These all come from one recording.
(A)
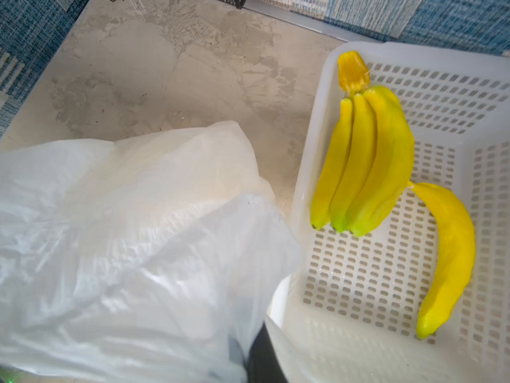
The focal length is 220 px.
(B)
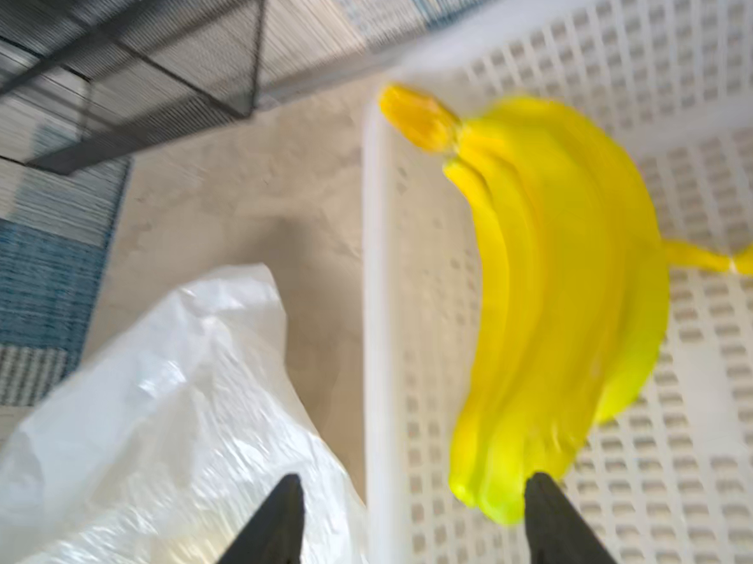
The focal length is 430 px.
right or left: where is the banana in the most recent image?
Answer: right
